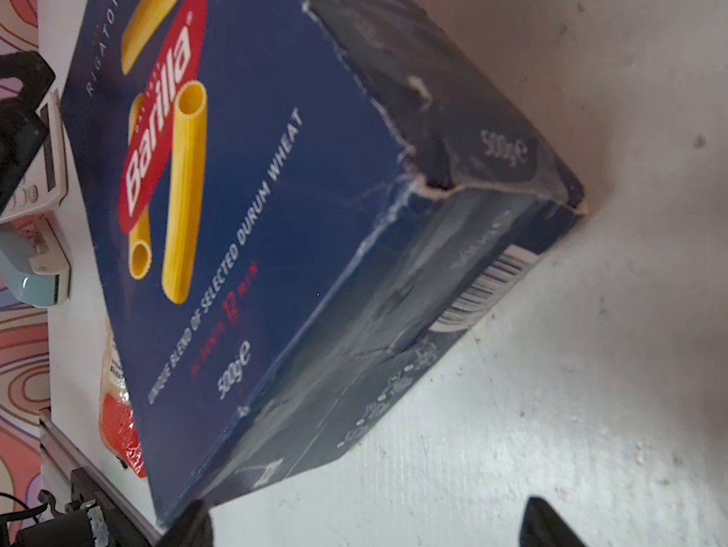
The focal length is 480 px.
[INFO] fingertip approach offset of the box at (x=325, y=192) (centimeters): 2.9
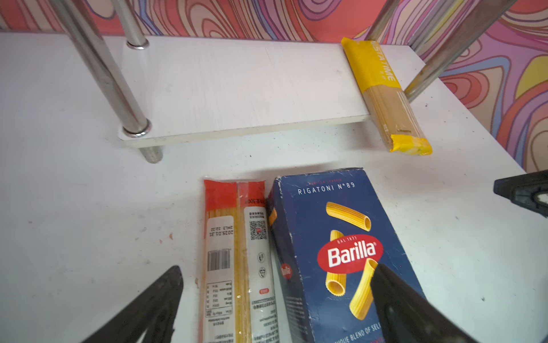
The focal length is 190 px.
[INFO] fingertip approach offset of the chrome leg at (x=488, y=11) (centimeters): 23.3
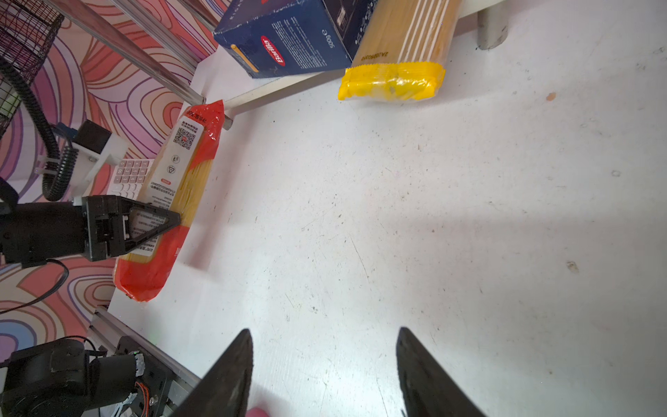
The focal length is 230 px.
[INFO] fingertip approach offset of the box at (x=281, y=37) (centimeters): 24.6
